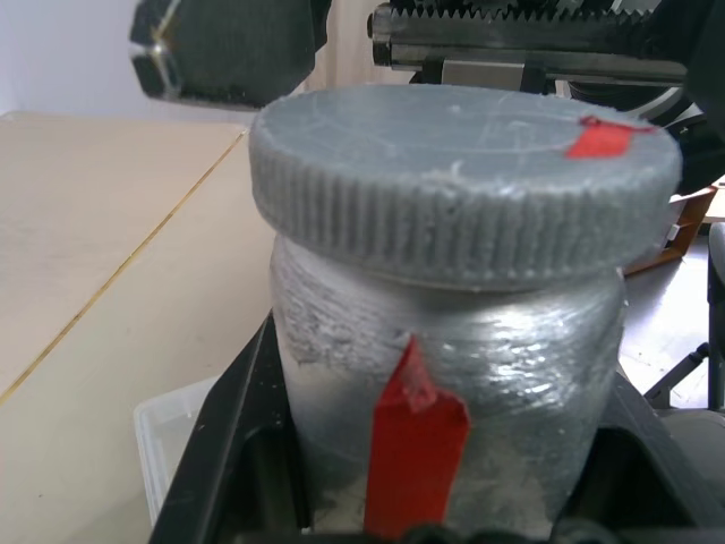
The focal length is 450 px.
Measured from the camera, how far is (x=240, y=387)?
67mm

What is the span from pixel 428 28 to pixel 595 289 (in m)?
0.066

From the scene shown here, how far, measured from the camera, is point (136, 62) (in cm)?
5.5

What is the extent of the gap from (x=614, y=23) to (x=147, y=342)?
0.282 meters

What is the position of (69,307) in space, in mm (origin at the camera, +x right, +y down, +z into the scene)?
(-200, 23, 302)

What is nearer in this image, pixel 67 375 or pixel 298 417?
pixel 298 417

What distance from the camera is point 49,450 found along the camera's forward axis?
0.215 meters

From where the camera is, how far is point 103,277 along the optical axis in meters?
0.331

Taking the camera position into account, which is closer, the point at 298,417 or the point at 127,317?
the point at 298,417

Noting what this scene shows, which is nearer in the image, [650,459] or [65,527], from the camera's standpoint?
[650,459]

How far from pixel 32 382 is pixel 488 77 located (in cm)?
28.4

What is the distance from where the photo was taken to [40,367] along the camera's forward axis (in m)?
0.259

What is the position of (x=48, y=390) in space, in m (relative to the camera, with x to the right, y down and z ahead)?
(-0.175, 0.065, 0.246)

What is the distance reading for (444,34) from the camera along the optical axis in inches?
3.59

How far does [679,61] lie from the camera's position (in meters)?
0.073

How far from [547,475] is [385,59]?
87 millimetres

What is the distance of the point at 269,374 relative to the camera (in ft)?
0.223
